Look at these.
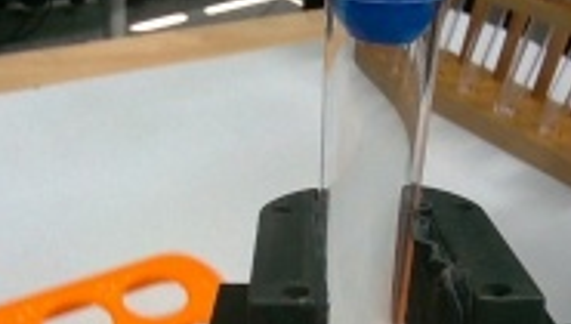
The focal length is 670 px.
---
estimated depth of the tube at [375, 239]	80 millimeters
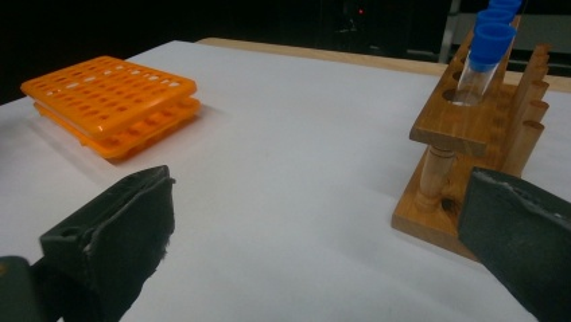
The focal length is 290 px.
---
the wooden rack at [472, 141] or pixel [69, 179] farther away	pixel [69, 179]
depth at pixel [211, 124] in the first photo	381 millimeters
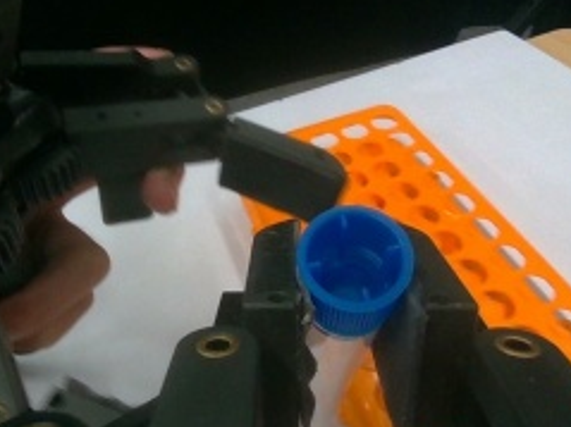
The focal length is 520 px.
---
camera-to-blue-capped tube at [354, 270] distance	90 millimeters
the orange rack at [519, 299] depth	249 millimeters
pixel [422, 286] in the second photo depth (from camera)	172 millimeters
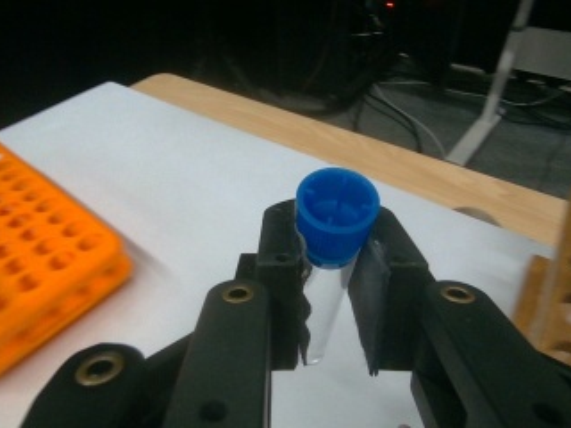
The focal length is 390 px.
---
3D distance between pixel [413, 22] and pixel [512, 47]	580 millimeters
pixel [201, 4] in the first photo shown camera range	2471 millimeters
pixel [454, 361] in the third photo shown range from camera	73 millimeters
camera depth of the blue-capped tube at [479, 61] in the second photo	145 millimeters
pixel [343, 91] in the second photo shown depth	381 millimeters
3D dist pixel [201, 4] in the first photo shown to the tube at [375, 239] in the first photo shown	2477 millimeters
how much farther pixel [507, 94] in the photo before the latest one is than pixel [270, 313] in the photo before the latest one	385 millimeters
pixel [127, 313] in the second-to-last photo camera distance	325 millimeters
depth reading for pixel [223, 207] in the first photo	311 millimeters
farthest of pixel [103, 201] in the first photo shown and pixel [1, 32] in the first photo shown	pixel [1, 32] in the first photo shown
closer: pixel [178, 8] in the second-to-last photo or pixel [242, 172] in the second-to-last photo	pixel [242, 172] in the second-to-last photo
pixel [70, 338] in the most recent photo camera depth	279 millimeters
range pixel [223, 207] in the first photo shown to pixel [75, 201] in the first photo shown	66 millimeters
